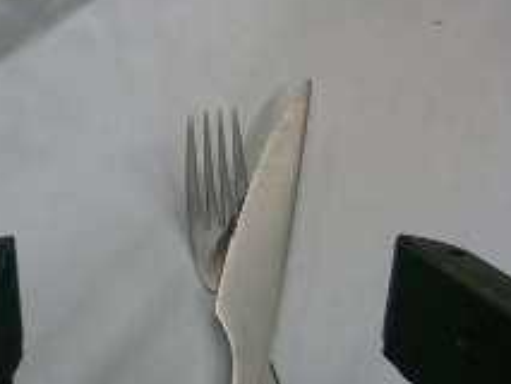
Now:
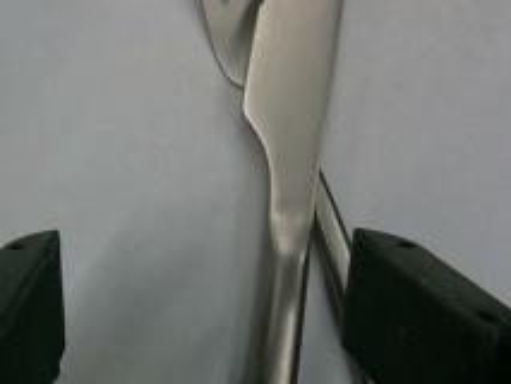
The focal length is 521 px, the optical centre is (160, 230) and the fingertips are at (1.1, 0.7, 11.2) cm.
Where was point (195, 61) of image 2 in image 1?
[181, 270]
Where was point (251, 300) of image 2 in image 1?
out of view
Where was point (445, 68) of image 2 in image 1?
[364, 293]
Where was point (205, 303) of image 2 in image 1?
out of view
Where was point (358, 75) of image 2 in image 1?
[302, 292]
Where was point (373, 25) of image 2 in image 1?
[312, 257]
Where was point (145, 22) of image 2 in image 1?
[146, 237]
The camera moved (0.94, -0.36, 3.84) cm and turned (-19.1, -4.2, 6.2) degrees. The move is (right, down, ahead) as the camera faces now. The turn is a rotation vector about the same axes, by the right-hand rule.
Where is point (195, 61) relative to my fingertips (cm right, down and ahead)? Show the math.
In image 1: (181, 270)
Lens distortion: small
Without the rotation = (181, 270) rotated by (19.1, 4.2, -6.2) degrees = (216, 88)
Shift in y = 88 - 61 = 27 px
Pixels from centre = 88 - 230 = -142 px
Depth = (focal length * move down - pixels from centre * move ahead) / shift = (521 * (-0.36) - (-142) * 3.84) / 27 = (-187.56 - (-545.28)) / 27 = 357.72 / 27 = 13.2 cm
Right of the camera = (x - centre x) * depth / focal length = (195 - 160) * 13.2 / 521 = 0.9 cm
Down from the camera = (y - centre y) * depth / focal length = (61 - 230) * 13.2 / 521 = -4.3 cm
Offset = (right, down, depth) - fingertips = (0.9, -4.3, 13.2) - (1.1, 0.7, 11.2) = (-0.2, -5.0, 2.0) cm
If I closed now, would that point be between the fingertips? no
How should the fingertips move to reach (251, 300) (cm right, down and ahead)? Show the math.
In image 1: out of view, so can't triangulate
Estimated depth ≈ 13.0 cm
Right of the camera = (x - centre x) * depth / focal length = (251 - 160) * 13.0 / 521 = 2.3 cm
Down from the camera = (y - centre y) * depth / focal length = (300 - 230) * 13.0 / 521 = 1.7 cm
Offset = (right, down, depth) - fingertips = (2.3, 1.7, 13.0) - (1.1, 0.7, 11.2) = (1.2, 1.0, 1.8) cm
If I closed now, would that point be between the fingertips? maybe
